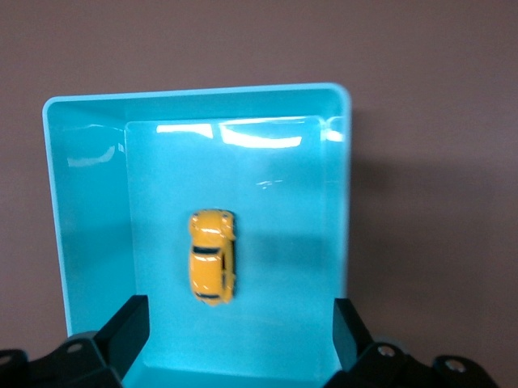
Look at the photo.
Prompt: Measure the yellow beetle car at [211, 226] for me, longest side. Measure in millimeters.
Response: roughly 104 mm

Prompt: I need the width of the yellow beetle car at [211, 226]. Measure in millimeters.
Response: roughly 46 mm

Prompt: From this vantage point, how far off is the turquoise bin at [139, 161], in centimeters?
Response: roughly 34.9 cm

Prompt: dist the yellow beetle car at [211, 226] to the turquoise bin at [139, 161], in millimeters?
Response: roughly 112 mm

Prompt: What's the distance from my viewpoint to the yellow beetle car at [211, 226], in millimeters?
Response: roughly 327 mm

